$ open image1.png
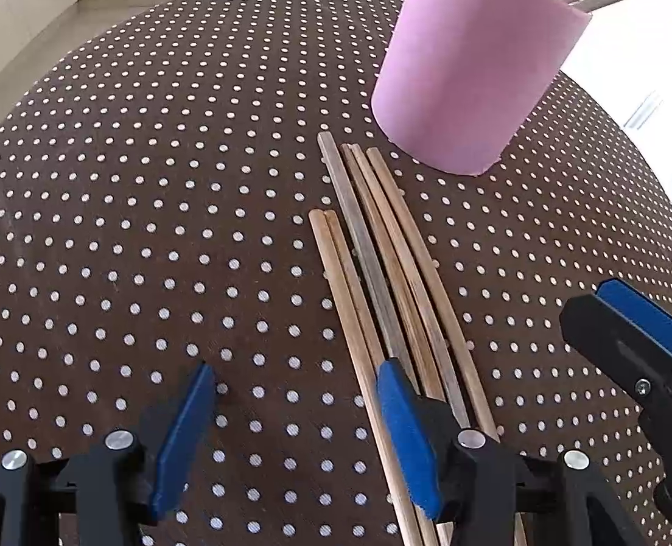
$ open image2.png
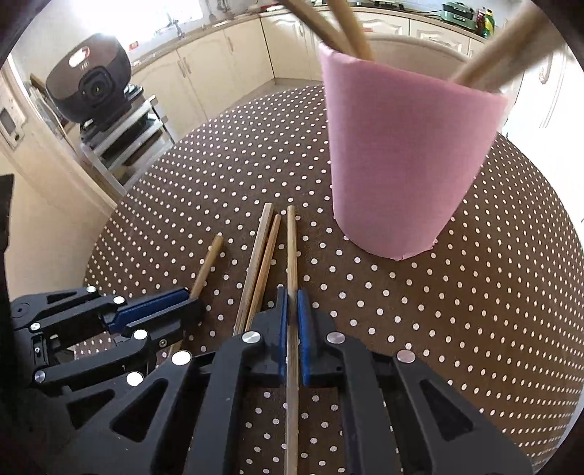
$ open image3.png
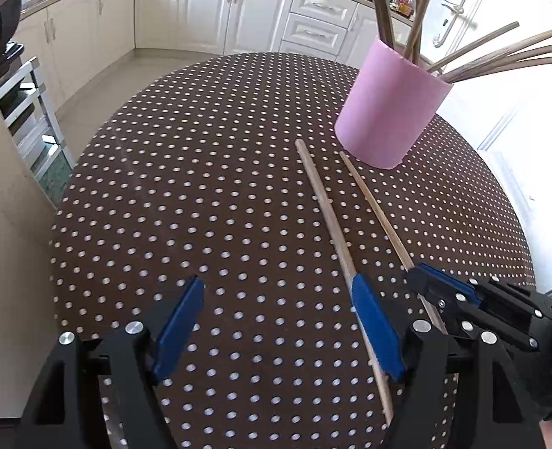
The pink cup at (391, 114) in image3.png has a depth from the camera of 0.18 m.
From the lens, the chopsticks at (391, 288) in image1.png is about 0.14 m away.
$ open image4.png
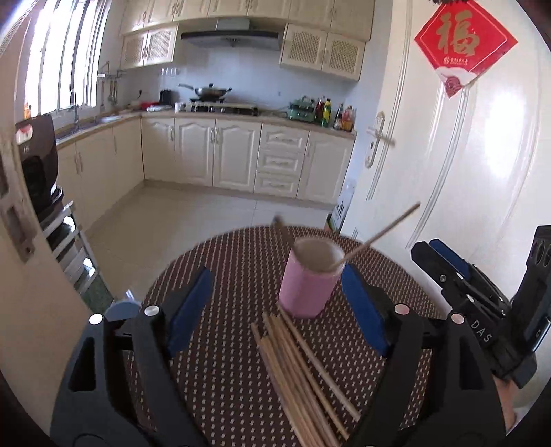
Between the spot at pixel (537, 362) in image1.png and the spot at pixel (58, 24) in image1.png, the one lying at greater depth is the spot at pixel (58, 24) in image1.png.
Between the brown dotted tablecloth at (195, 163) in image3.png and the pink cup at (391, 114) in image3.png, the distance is 0.16 m.
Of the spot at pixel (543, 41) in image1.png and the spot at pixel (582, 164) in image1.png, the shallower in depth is the spot at pixel (543, 41) in image1.png.
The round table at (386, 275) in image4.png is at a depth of 0.41 m.
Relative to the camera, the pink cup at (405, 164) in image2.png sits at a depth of 0.07 m.
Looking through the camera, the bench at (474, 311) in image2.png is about 0.09 m away.
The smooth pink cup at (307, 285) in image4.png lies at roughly 0.27 m from the camera.
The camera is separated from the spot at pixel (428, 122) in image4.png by 0.48 m.
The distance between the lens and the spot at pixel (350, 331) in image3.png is 0.14 m.
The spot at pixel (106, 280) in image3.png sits 0.13 m from the camera.
